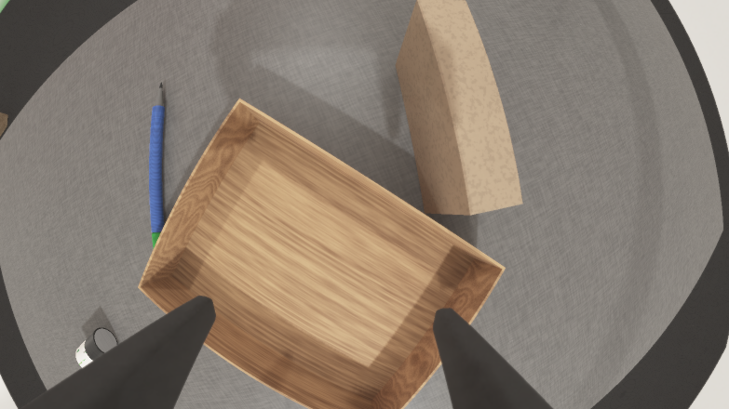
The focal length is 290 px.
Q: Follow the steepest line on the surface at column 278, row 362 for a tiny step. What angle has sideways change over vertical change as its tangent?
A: 0 degrees
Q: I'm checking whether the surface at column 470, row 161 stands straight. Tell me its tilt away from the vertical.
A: 90 degrees
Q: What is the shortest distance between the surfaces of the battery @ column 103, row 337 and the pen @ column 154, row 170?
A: 11 cm
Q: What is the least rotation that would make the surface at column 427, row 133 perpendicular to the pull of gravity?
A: 90 degrees
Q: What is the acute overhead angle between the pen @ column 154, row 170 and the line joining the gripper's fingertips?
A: 83 degrees
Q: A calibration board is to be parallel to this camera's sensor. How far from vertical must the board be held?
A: 87 degrees
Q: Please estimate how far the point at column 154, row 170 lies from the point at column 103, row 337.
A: 15 cm
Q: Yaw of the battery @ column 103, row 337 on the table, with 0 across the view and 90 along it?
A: 37 degrees
